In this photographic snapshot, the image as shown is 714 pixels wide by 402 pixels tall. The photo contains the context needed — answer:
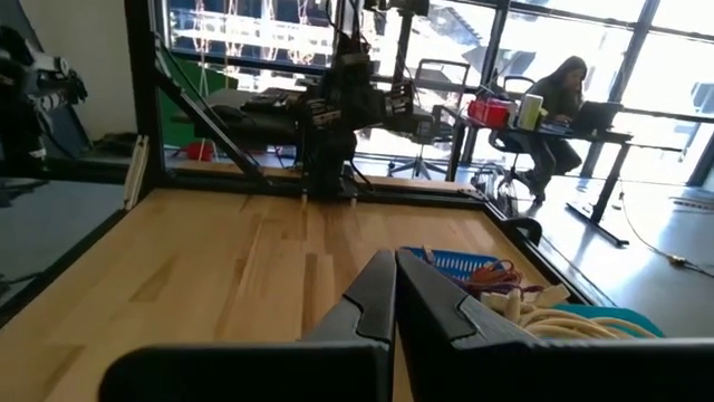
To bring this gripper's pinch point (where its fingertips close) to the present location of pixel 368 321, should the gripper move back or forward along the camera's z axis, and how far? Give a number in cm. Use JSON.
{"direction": "back", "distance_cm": 4.5}

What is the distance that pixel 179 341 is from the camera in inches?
15.45

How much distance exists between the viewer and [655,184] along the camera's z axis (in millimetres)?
4295

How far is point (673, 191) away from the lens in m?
4.167

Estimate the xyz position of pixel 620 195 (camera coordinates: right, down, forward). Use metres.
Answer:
(2.697, -0.042, 3.781)

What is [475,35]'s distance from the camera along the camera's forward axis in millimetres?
3522

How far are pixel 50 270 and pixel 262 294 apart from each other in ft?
0.911

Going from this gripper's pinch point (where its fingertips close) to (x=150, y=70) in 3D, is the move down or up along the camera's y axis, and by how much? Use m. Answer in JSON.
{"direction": "up", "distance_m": 0.252}

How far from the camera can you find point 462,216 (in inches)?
31.97

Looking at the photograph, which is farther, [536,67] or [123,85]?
[536,67]

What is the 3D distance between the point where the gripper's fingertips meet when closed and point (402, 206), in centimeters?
71.6

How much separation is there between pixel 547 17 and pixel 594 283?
8.757 feet

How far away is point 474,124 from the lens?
96.66 inches

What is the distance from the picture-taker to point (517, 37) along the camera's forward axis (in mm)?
3577

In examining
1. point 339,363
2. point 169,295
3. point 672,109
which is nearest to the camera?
point 339,363

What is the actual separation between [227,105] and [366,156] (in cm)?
240.6

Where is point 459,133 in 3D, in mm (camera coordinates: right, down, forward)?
(745, -524, 2853)

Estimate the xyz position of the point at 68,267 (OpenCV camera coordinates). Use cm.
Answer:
(-40.0, 9.1, 48.4)

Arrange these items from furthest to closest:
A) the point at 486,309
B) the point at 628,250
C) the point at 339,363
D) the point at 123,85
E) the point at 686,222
1. the point at 686,222
2. the point at 123,85
3. the point at 628,250
4. the point at 486,309
5. the point at 339,363

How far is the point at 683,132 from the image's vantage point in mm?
4083

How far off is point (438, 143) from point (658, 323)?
2142 mm

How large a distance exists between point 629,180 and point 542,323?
4845 mm

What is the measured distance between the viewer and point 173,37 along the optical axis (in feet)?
10.695

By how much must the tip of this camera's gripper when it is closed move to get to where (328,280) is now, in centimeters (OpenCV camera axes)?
(-6.3, 9.9, 42.1)

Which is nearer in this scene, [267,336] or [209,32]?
[267,336]

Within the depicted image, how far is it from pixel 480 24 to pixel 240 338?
12.522ft

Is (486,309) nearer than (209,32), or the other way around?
(486,309)
